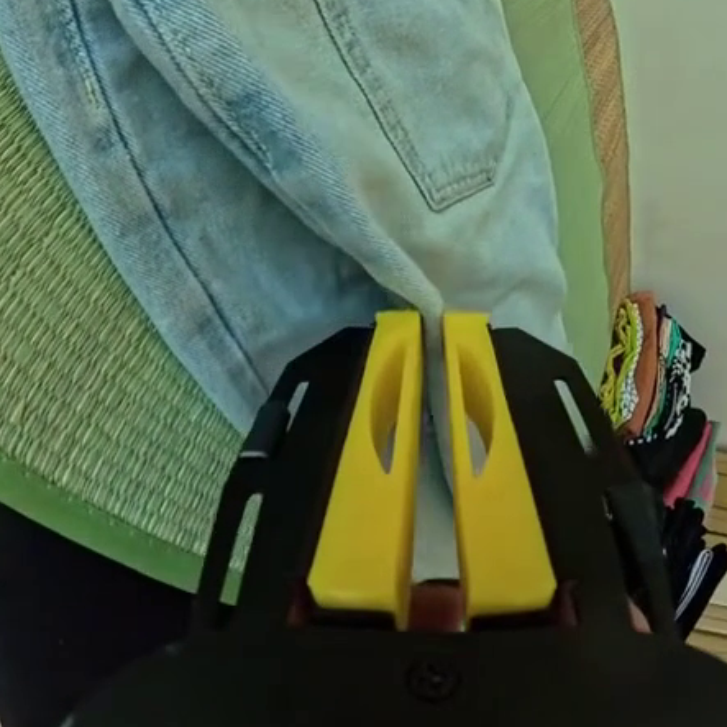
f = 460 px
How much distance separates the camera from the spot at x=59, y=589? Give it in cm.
13.0 cm

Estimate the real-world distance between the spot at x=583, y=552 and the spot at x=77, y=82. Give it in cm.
17.6 cm

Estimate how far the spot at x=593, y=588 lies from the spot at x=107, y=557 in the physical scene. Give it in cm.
15.3 cm

